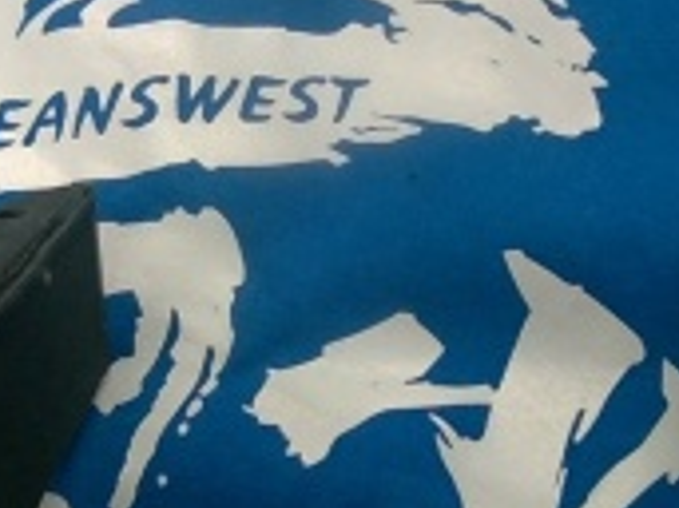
Depth to the surface at column 561, row 37, please. Give it in cm.
Answer: Depth: 10.4 centimeters.
How far does the camera sit from the surface at column 414, row 462? Give it in cm.
Answer: Somewhere near 8.8 centimeters.
Estimate how far from the lens the surface at column 196, row 13 is. Give it in cm.
Answer: Approximately 10.4 centimeters.
Is the separation between the surface at column 621, row 430 and the camera under 7 centimeters?
Answer: No
How far back from the lens is the surface at column 669, row 323? Give it in cm.
Answer: 9.2 centimeters, roughly.
Where along the depth axis is the surface at column 549, row 117, counting from the camera? Give it in cm.
Answer: The surface at column 549, row 117 sits about 9.9 centimeters away.
Give me the range from the camera to the surface at column 466, row 271. Give it in cm.
Answer: Approximately 9.3 centimeters.
